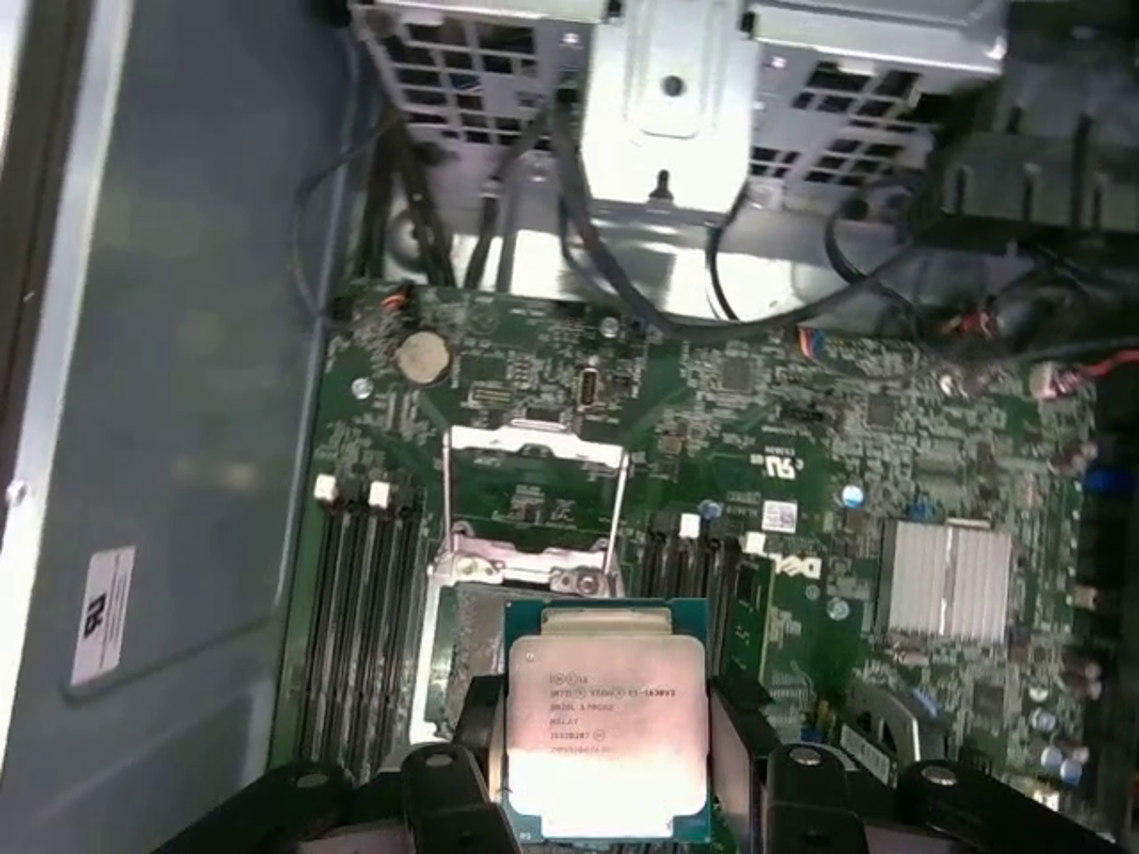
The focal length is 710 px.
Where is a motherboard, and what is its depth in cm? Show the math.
Position in the image: (867, 515)
Opposite edges: (301, 522), (1078, 602)
Span in pixels = √((1078 − 301)² + (602 − 522)²) = 781 px
Physical span ≈ 30.4 cm
Depth = focal length × physical span ÷ span in pixels = 710 × 30.4 ÷ 781 = 27.6 cm
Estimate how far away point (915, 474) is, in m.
0.275
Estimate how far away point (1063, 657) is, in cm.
27.0
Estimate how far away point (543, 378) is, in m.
0.280
